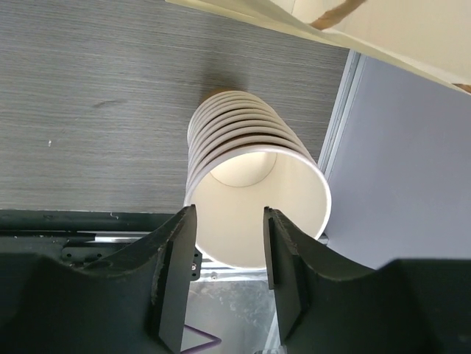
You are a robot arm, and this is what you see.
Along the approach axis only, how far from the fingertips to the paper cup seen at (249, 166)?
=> about 8.5 cm
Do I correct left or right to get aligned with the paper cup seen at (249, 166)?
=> right
